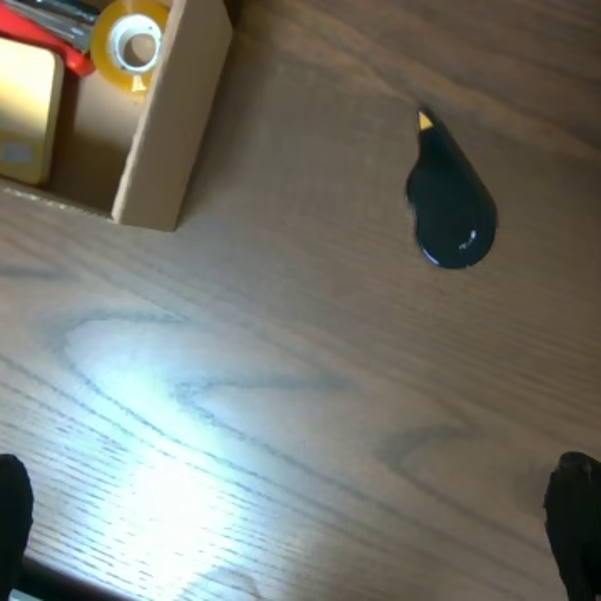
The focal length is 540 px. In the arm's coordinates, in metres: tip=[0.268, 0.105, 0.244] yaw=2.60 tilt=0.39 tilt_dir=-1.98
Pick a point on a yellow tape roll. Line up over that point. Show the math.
Yellow tape roll: pixel (131, 34)
Going straight down, the gripper lands at: (303, 336)
Offset right in the image ≈ -0.106 m
Offset up in the image ≈ 0.186 m
Image right, in the arm's axes = (cos(yaw), sin(yaw)) = (cos(2.60), sin(2.60)) = (-0.857, 0.516)
Image up, in the arm's axes = (-sin(yaw), cos(yaw)) = (-0.516, -0.857)
Move = offset right × image right + offset up × image up = -0.106 × (-0.857, 0.516) + 0.186 × (-0.516, -0.857) = (-0.005, -0.214) m
New position = tip + move = (0.268, 0.105) + (-0.005, -0.214) = (0.263, -0.109) m
Distance to move = √((-0.005)² + (-0.214)²) = 0.214 m
Lined up before the move (within 0.02 m)? 0.214 ≥ 0.02, so no
